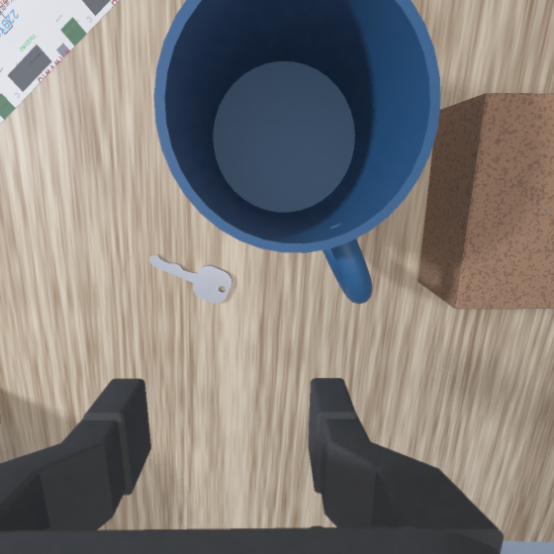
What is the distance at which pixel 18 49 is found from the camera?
18.6 centimetres

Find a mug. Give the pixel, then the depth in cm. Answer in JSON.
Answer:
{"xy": [299, 120], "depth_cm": 19.4}

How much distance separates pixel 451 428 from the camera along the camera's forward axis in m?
0.253

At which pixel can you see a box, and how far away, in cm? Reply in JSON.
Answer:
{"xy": [492, 204], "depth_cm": 16.4}

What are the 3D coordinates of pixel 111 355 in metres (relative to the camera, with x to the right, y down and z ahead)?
(-0.104, 0.049, 0.232)

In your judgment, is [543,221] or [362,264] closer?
[362,264]

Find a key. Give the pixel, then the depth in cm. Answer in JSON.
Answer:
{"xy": [200, 279], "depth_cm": 21.7}

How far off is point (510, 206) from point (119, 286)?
20.9cm

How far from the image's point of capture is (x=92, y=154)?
200 mm

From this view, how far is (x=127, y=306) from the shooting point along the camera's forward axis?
0.224 m

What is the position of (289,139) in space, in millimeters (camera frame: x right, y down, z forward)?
(7, -73, 196)

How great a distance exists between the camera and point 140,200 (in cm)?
20.7

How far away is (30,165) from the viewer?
0.201 m

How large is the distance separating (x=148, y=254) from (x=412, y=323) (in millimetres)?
165

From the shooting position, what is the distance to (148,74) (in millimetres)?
190

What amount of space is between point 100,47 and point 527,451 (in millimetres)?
363

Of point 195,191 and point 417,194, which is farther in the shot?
point 417,194

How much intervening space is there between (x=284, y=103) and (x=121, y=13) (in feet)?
0.297

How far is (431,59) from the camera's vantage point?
102 millimetres

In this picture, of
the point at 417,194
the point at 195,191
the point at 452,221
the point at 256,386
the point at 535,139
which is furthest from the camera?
the point at 256,386
